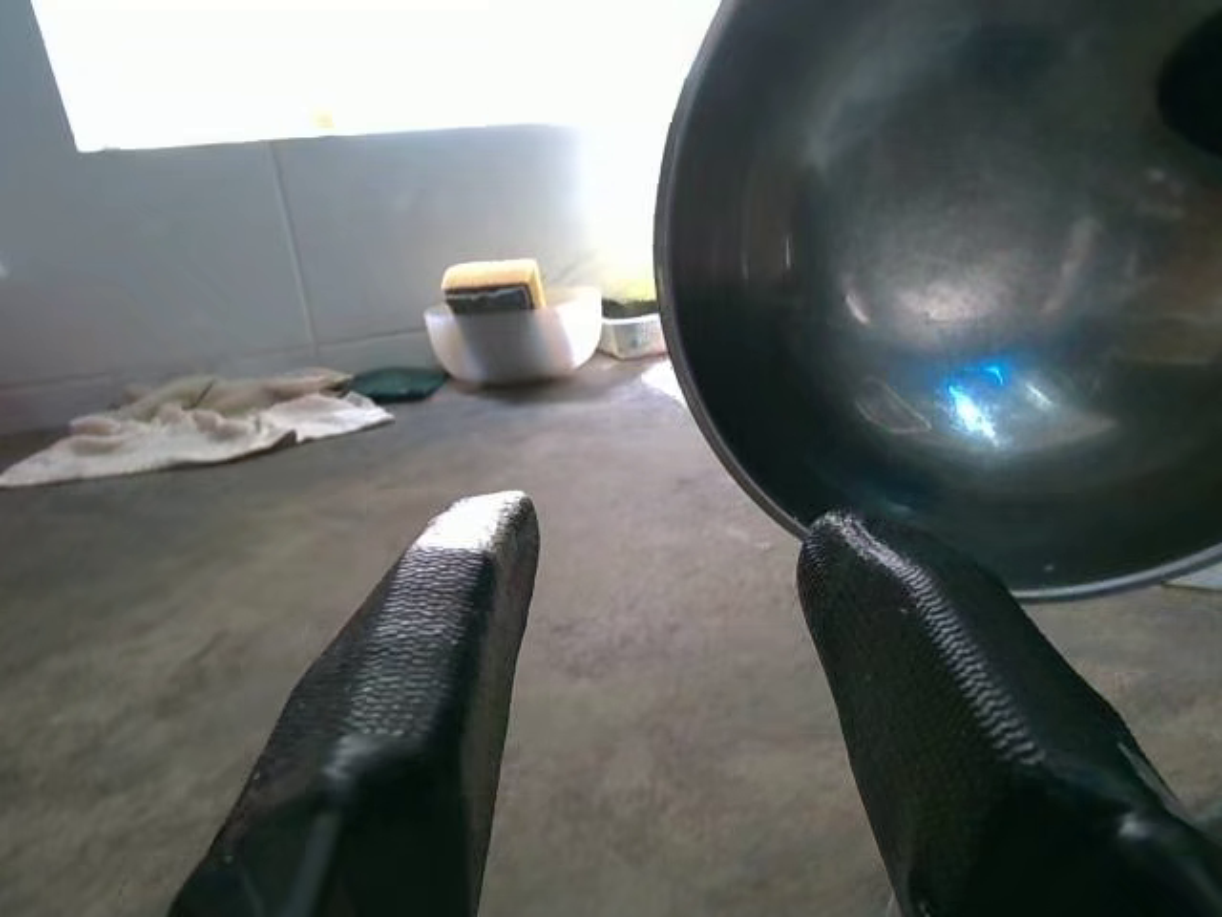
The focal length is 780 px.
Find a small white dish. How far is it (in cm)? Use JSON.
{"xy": [510, 339], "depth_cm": 57.3}
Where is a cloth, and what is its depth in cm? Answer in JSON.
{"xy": [193, 419], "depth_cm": 55.6}
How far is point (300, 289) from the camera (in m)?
0.640
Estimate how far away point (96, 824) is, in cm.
19.6
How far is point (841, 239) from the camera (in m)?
0.190
